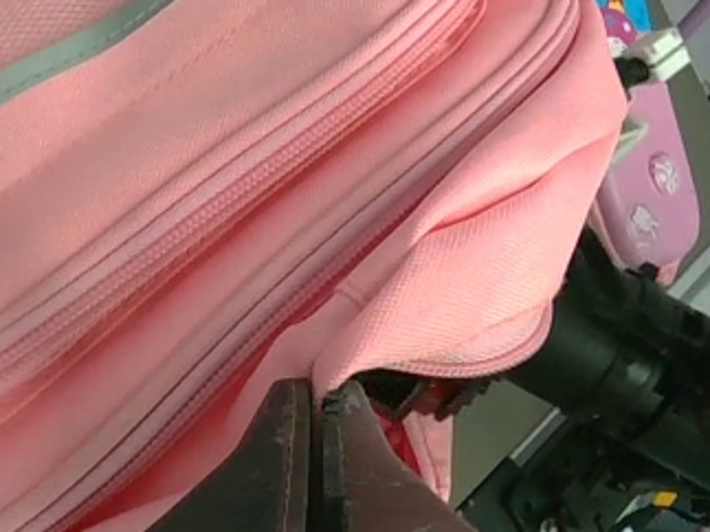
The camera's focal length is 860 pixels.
Between the pink fabric near x=359, y=339 and the spot at pixel x=620, y=480, what's the distance? Report lengths in inches. Number only.
Answer: 17.3
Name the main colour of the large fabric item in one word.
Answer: Pink
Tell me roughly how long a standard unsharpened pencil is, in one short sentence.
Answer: A standard unsharpened pencil is about 19 centimetres long.
How far is the pink fabric near x=359, y=339 from me, looking through this camera? Report lengths in inches. Number only.
Answer: 5.7
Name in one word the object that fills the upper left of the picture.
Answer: Bag
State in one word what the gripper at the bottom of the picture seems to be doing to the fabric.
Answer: Gripping
